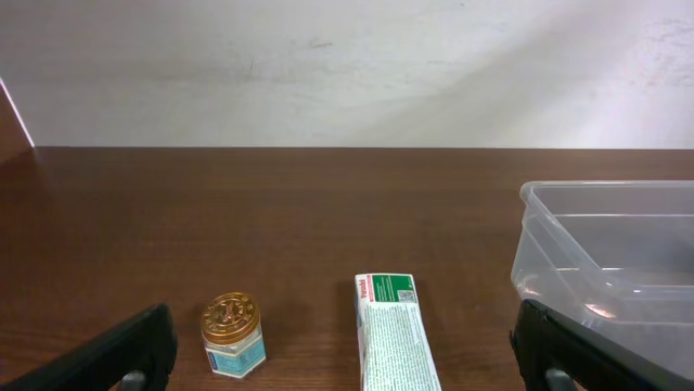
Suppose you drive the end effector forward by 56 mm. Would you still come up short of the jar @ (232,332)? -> Yes.
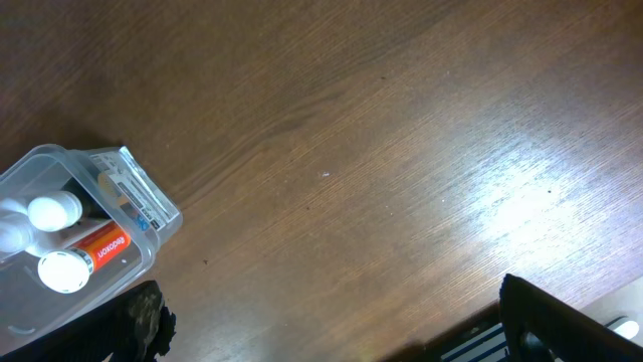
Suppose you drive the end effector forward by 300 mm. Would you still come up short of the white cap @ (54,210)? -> No.
